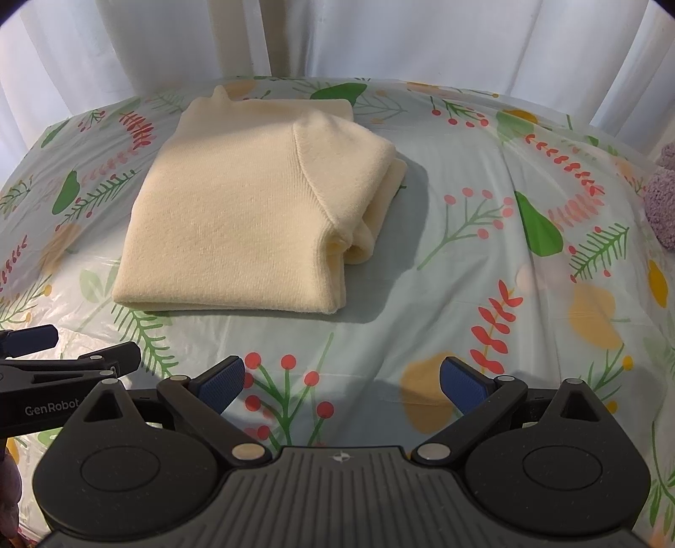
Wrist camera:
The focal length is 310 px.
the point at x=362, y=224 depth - 23 centimetres
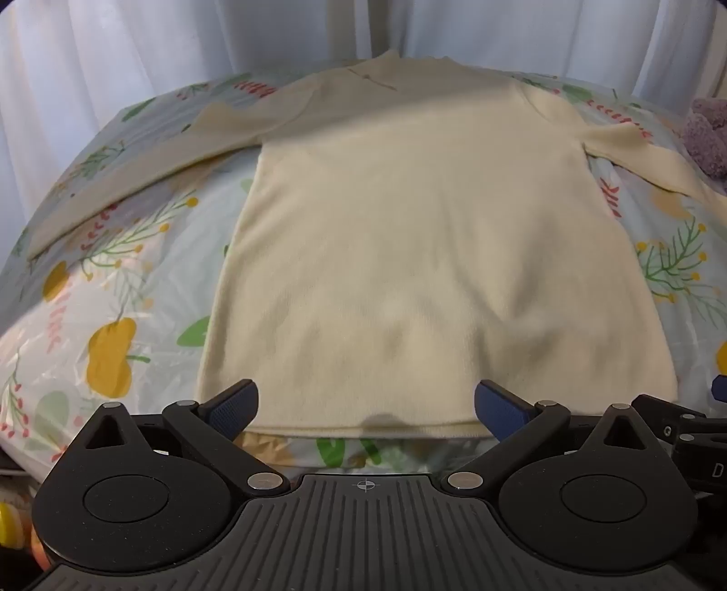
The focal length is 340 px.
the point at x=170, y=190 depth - 34 centimetres
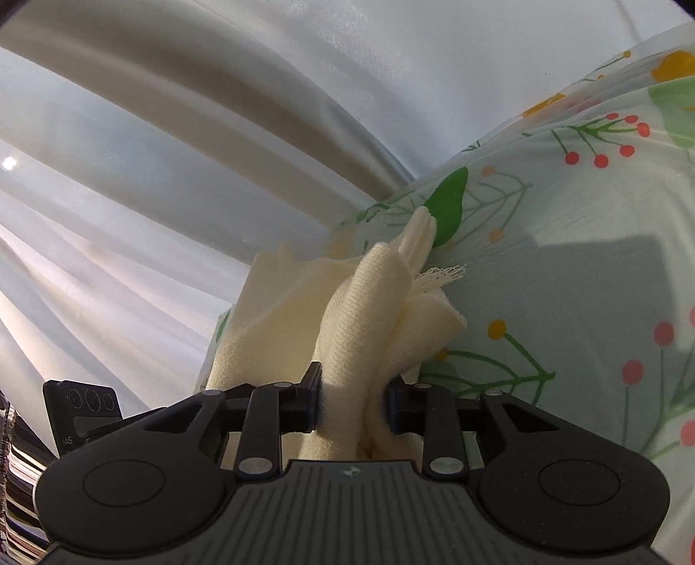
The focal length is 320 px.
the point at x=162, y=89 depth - 27 centimetres
